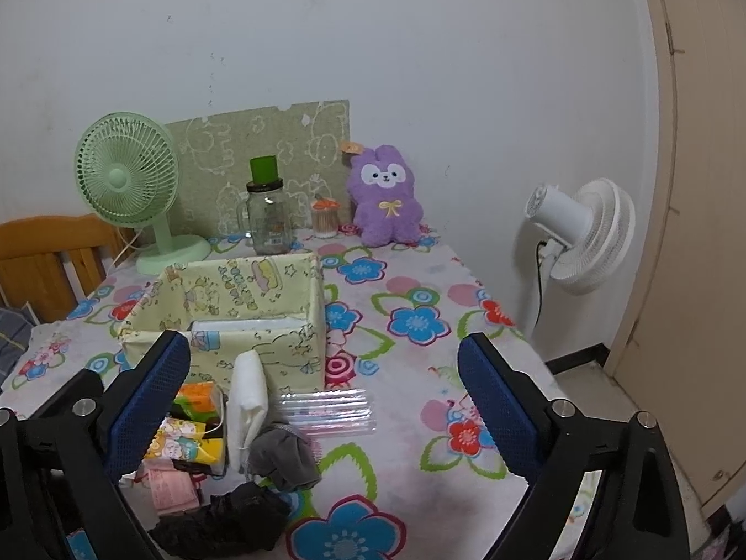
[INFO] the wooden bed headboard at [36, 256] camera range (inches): 29.3
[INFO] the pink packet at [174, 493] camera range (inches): 7.9
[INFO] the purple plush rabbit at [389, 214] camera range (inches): 24.7
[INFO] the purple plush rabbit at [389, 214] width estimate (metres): 0.117
